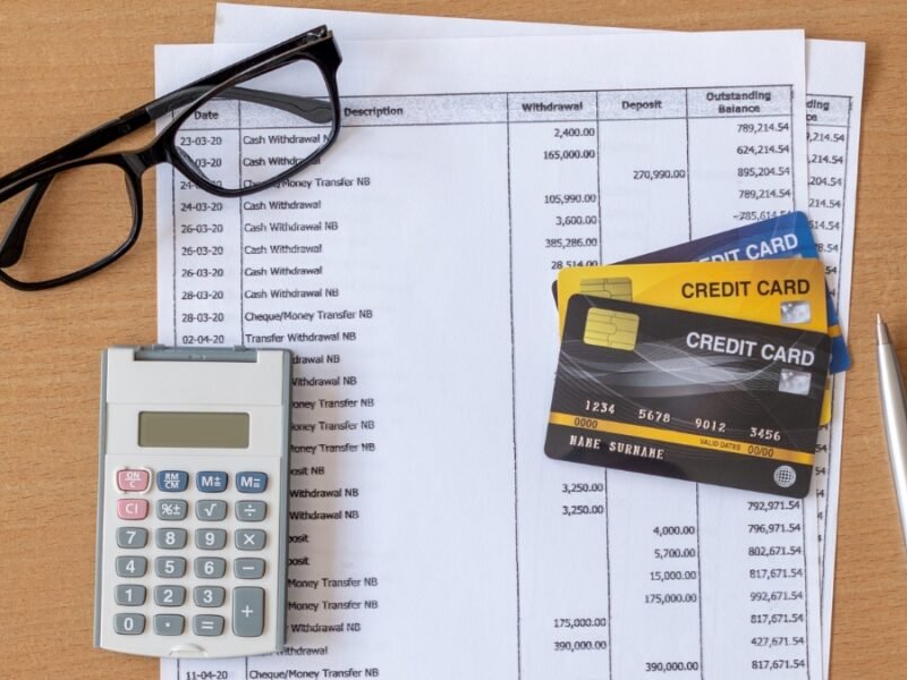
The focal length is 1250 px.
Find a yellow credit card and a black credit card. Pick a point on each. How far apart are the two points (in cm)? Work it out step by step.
Yellow credit card: pixel (712, 290), depth: about 39.9 cm
Black credit card: pixel (688, 397), depth: about 39.9 cm
Offset in the image plane: about 3.5 cm
Depth offset = 39.9 - 39.9 = 0.0 cm
Total distance = sqrt(offset in the image plane^2 + depth offset^2) = sqrt(3.5^2 + 0.0^2) = 3.5 cm
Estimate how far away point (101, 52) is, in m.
0.404
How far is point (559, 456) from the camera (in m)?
0.400
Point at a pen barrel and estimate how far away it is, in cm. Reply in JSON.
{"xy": [904, 456], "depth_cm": 39.8}
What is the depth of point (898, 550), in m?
0.403
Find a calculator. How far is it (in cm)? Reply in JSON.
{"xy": [193, 502], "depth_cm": 39.0}
